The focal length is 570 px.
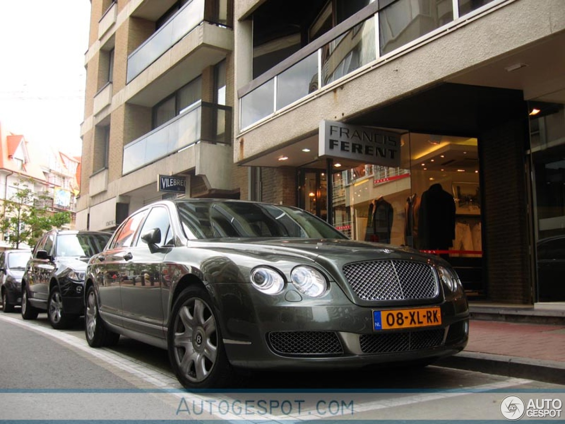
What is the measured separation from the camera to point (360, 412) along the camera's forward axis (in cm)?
363

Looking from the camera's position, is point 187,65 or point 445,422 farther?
point 187,65

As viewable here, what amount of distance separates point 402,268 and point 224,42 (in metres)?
12.8

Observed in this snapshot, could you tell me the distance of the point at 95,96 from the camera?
936 inches

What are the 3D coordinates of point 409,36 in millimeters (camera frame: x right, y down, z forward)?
(1831, -2525, 8211)

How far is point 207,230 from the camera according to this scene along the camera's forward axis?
5.12 metres

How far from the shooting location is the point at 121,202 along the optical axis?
20.2 meters

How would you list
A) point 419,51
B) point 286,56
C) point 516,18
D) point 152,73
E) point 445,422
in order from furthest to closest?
point 152,73 → point 286,56 → point 419,51 → point 516,18 → point 445,422

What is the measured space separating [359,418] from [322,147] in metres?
6.15

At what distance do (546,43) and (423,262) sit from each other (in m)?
3.67

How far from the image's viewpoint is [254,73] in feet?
47.4

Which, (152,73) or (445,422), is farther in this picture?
(152,73)

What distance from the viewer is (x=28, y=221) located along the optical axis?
34469mm

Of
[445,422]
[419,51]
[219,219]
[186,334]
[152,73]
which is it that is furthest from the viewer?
[152,73]

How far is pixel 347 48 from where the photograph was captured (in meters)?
9.60

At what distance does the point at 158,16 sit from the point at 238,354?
19.3m

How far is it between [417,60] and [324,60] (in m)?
2.60

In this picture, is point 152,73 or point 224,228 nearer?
point 224,228

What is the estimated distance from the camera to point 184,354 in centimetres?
442

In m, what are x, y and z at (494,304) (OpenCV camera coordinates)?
(3.23, 1.42, 8.70)

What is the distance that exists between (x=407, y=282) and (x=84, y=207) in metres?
22.3

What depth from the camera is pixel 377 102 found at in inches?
341

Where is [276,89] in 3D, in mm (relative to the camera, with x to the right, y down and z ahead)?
(-122, -2514, 11680)
